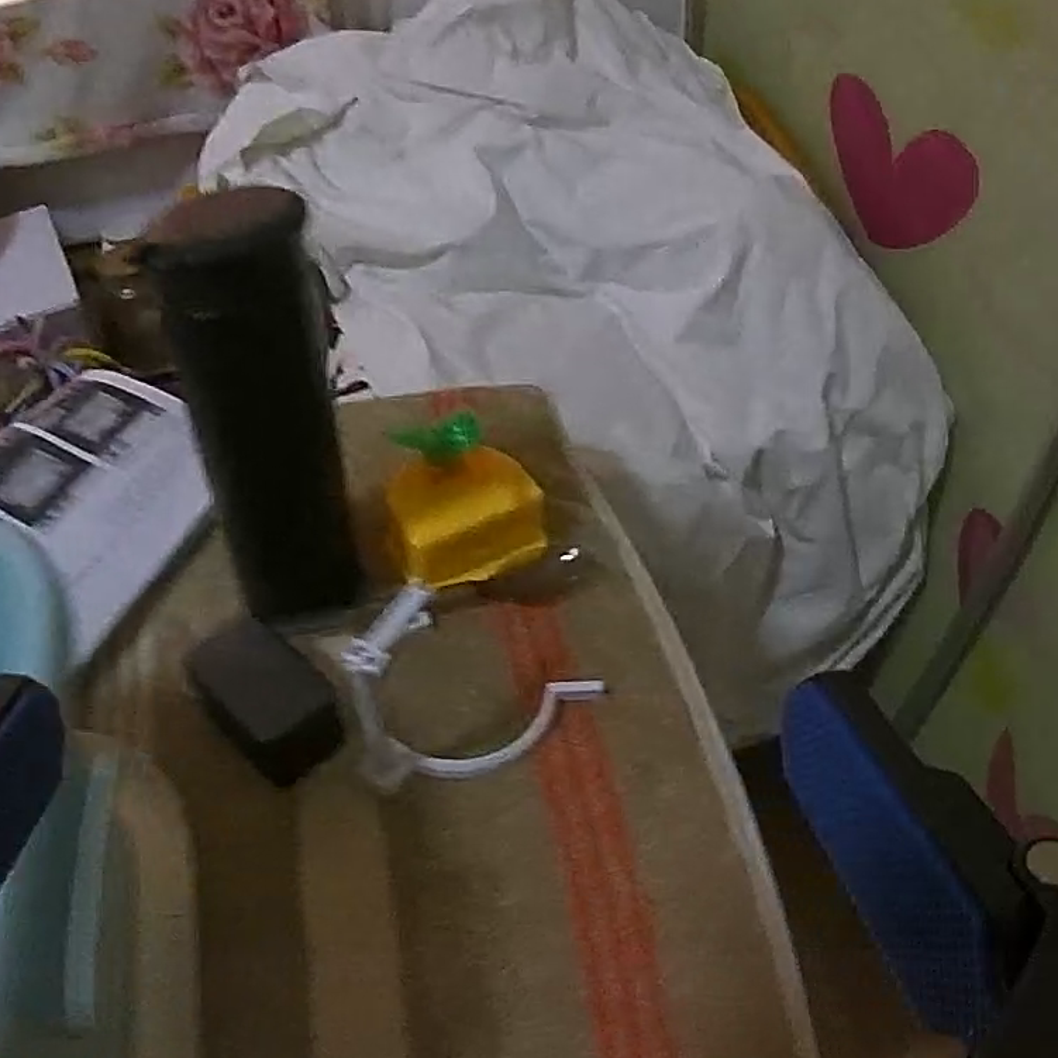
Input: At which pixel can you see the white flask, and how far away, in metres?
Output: not in frame
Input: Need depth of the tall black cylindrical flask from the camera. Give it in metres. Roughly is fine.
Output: about 0.35m
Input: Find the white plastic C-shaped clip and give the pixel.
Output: (475, 730)
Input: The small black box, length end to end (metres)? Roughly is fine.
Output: about 0.07m
